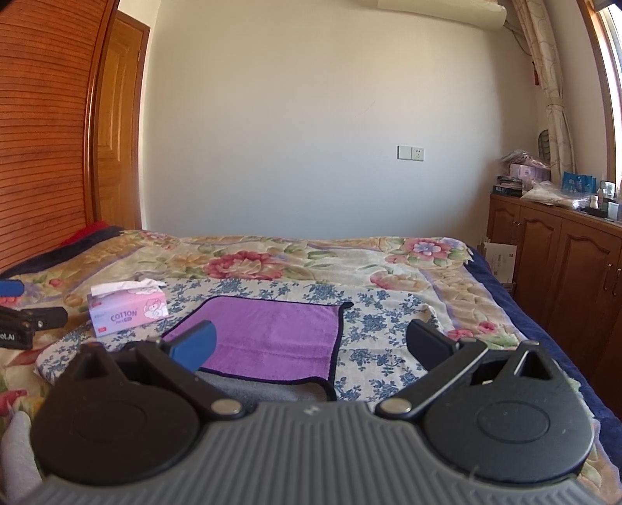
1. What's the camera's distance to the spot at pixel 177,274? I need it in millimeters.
754 mm or so.
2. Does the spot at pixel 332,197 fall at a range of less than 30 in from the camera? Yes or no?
no
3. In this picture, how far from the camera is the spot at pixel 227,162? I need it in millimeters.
1781 mm.
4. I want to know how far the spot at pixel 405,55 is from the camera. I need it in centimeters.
Close to 144.5 cm.
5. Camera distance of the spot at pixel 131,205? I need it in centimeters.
Looks like 178.0 cm.
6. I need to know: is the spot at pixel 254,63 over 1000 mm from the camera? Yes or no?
yes
